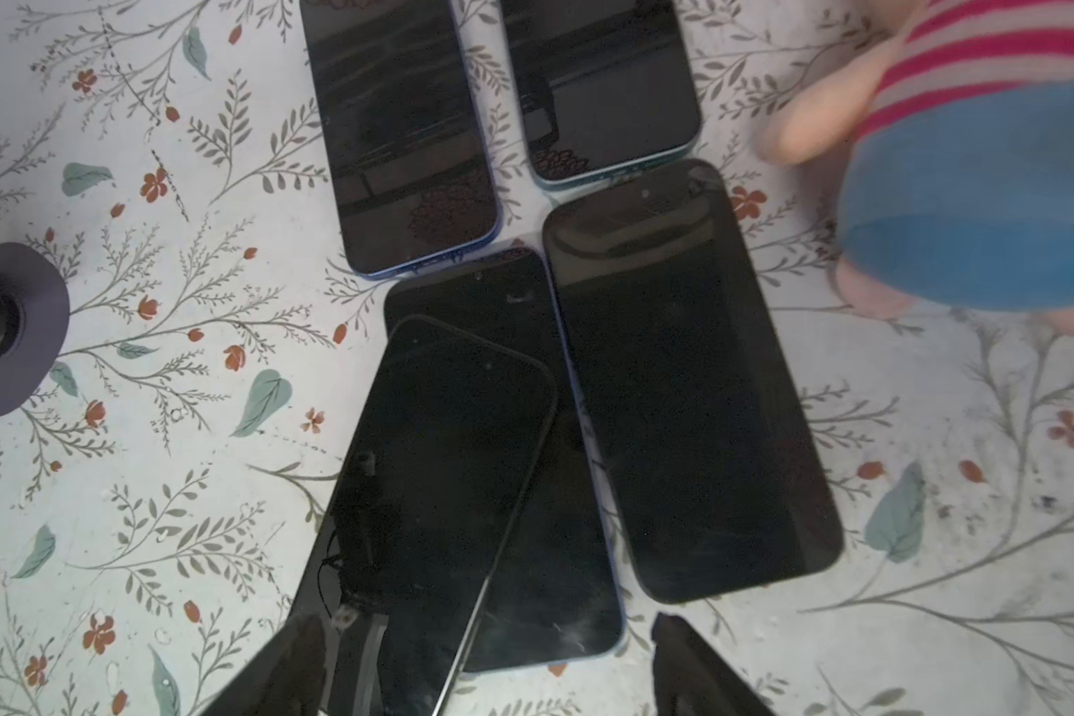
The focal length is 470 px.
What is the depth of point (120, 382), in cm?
22.4
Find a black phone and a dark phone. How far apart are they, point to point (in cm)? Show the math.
Black phone: pixel (611, 106), depth ≈ 19.2 cm
Dark phone: pixel (462, 401), depth ≈ 18.6 cm
Gap in the image plane ≈ 12.9 cm
Depth gap = 19.2 - 18.6 = 0.6 cm
Distance = √(gap in the image plane² + depth gap²) = √(12.9² + 0.6²) = 12.9 cm
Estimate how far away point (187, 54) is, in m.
0.244
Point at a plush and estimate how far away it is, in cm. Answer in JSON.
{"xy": [994, 115], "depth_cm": 11.4}
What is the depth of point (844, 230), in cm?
15.5
